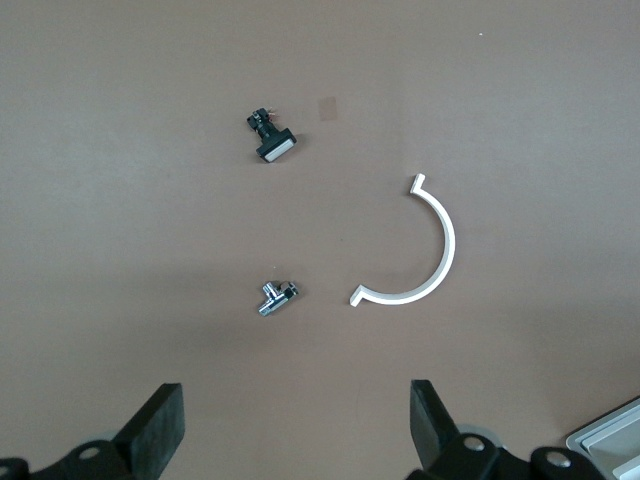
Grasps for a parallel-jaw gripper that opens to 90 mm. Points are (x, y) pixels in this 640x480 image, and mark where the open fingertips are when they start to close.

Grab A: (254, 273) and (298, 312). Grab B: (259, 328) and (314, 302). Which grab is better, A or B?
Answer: A

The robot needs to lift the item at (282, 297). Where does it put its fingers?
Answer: [[263, 276], [286, 309]]

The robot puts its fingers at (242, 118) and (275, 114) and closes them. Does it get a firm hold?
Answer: Yes

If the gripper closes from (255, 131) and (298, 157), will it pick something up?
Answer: No

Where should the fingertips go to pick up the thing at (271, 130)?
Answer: [[250, 151], [297, 125]]

